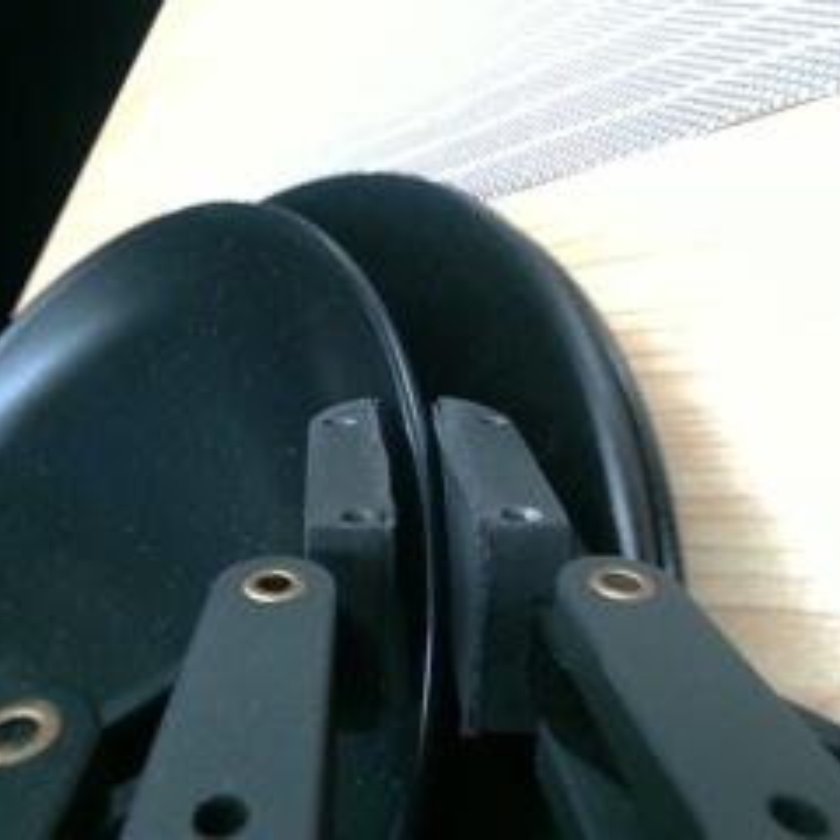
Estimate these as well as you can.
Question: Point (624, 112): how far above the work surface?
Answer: 0.0cm

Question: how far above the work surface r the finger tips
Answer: 3.8cm

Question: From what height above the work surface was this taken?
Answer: 11.3cm

